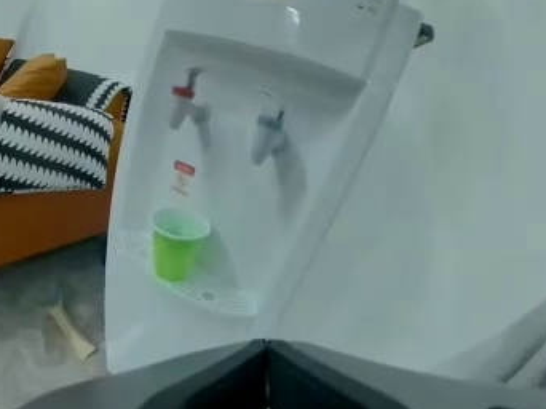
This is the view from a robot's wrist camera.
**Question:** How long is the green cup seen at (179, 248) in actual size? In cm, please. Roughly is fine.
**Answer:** 9

